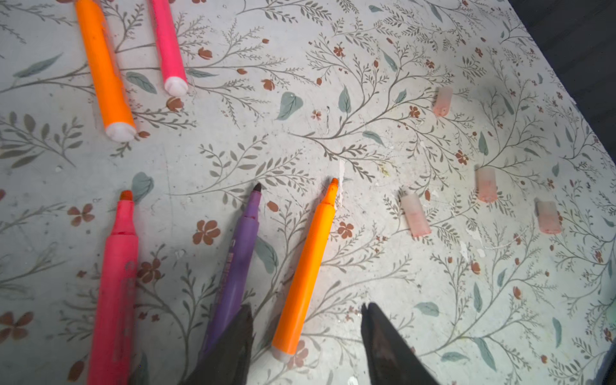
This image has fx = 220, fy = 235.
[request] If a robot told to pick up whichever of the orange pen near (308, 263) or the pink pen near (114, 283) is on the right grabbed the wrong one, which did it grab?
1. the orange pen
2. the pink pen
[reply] 2. the pink pen
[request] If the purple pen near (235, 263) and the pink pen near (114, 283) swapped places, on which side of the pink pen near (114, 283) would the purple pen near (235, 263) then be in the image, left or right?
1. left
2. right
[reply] 1. left
